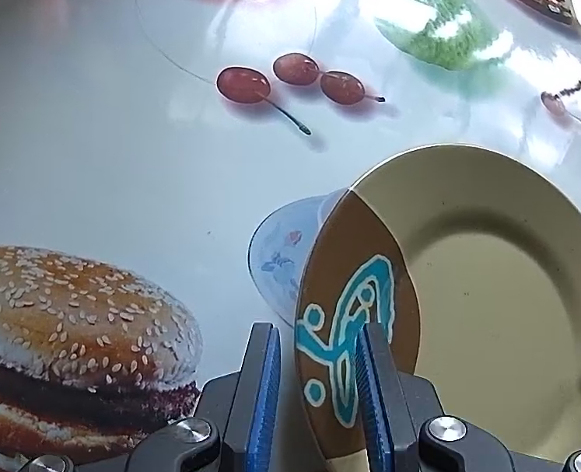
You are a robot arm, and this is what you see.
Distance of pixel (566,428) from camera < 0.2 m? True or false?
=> true
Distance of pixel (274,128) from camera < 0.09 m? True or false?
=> false
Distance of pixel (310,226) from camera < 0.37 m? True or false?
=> true
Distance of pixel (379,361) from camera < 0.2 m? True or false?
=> true
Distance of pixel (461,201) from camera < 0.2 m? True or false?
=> true
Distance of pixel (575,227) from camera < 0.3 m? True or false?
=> true
